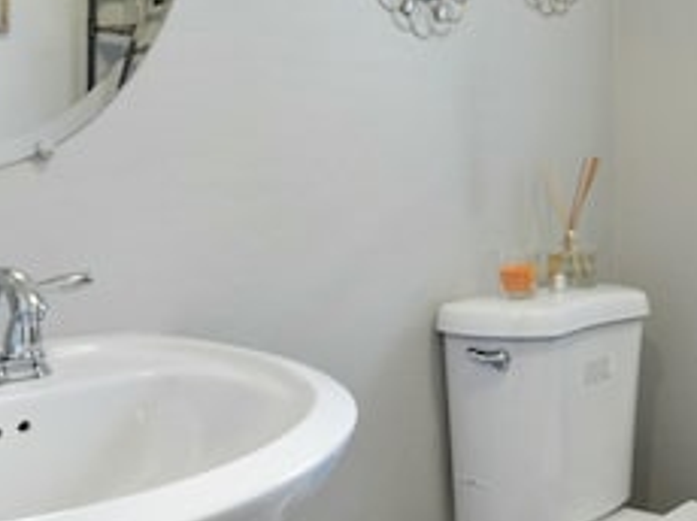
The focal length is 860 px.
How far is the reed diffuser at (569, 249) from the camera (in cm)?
170.7
